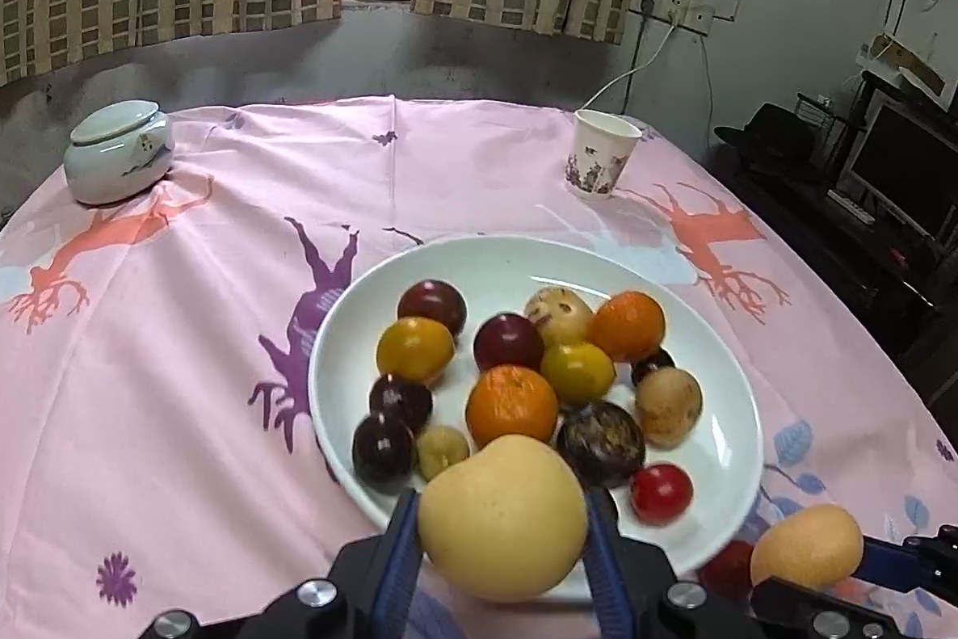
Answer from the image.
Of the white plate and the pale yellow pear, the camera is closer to the pale yellow pear.
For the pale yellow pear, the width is 0.04 m.
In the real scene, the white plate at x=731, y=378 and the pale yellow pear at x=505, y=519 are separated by 0.24 m, point to point.
